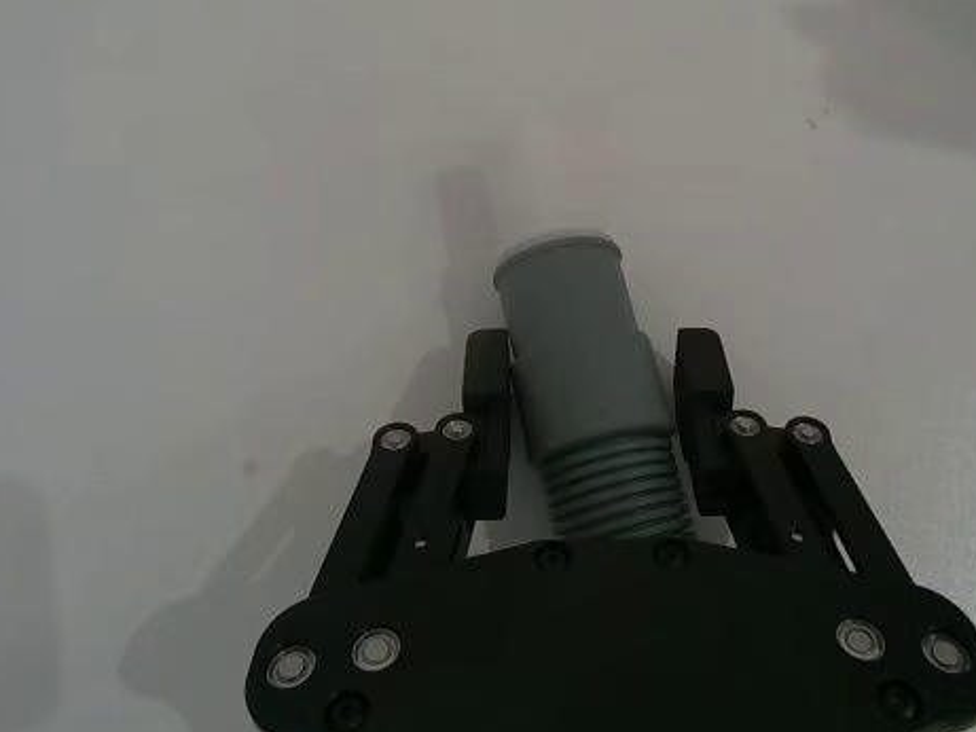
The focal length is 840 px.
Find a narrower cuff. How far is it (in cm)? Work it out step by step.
Position in the image: (570, 314)
Edge pixels: (522, 404), (659, 377)
Apparent span = √((659 − 522)² + (404 − 377)²) = 140 px
Actual span ≈ 2.6 cm
Distance = focal length × actual span / apparent span = 840 × 2.6 / 140 = 15.6 cm
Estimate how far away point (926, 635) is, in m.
0.096
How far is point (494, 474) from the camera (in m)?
0.143
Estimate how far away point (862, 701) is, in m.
0.089
